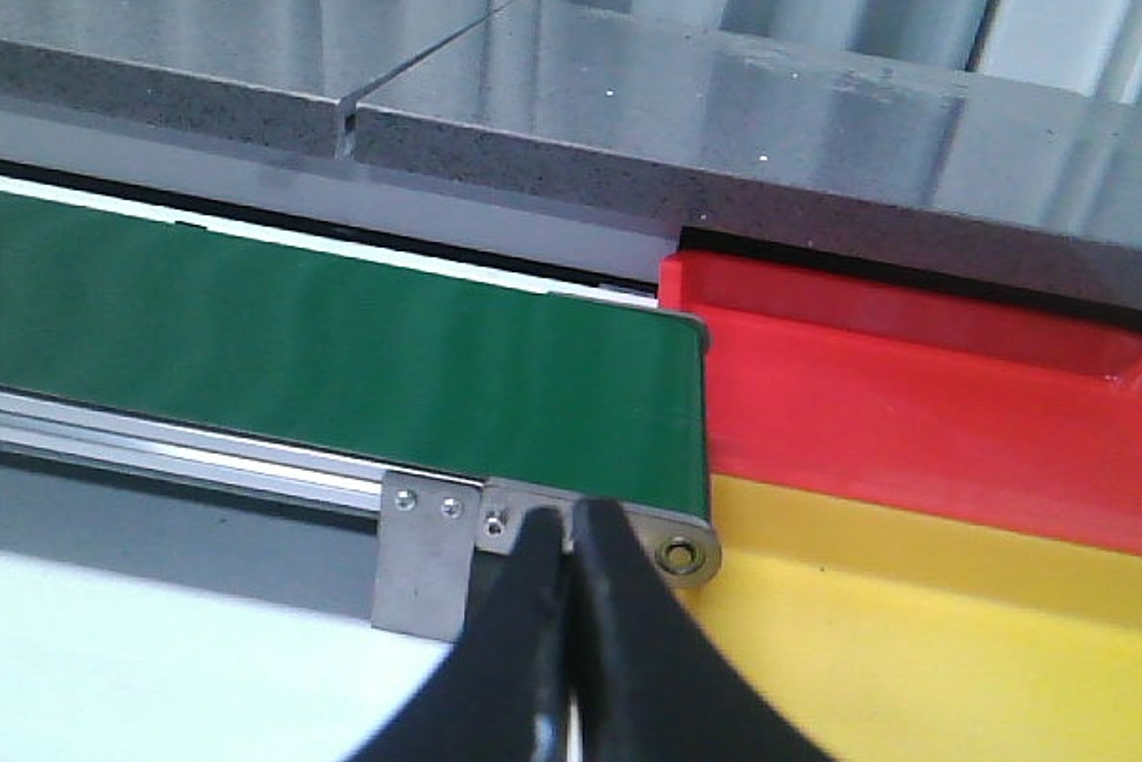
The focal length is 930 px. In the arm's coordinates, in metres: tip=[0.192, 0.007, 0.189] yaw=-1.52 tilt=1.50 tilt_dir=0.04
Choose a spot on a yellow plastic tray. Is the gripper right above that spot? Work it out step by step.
Yellow plastic tray: pixel (960, 658)
Going straight down, the gripper lands: below the picture
Offset right in the picture: about 0.170 m
Offset up in the picture: about 0.185 m
Picture right, in the arm's axes = (cos(yaw), sin(yaw)) = (cos(-1.52), sin(-1.52)) = (0.051, -0.999)
Picture up, in the arm's axes = (-sin(yaw), cos(yaw)) = (0.999, 0.051)
Move = offset right * picture right + offset up * picture up = 0.170 * (0.051, -0.999) + 0.185 * (0.999, 0.051) = (0.193, -0.160) m
New position = tip + move = (0.192, 0.007) + (0.193, -0.160) = (0.385, -0.153) m
Length of the move = sqrt(0.193^2 + (-0.160)^2) = 0.251 m
Lined up (within 0.02 m)? 0.251 >= 0.02, so no
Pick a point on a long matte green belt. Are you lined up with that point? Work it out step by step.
Long matte green belt: pixel (101, 309)
Going straight down, the gripper lands: below the picture
Offset right in the picture: about -0.177 m
Offset up in the picture: about 0.246 m
Picture right, in the arm's axes = (cos(yaw), sin(yaw)) = (cos(-1.52), sin(-1.52)) = (0.051, -0.999)
Picture up, in the arm's axes = (-sin(yaw), cos(yaw)) = (0.999, 0.051)
Move = offset right * picture right + offset up * picture up = -0.177 * (0.051, -0.999) + 0.246 * (0.999, 0.051) = (0.237, 0.189) m
New position = tip + move = (0.192, 0.007) + (0.237, 0.189) = (0.429, 0.196) m
Length of the move = sqrt(0.237^2 + 0.189^2) = 0.303 m
Lined up (within 0.02 m)? 0.303 >= 0.02, so no
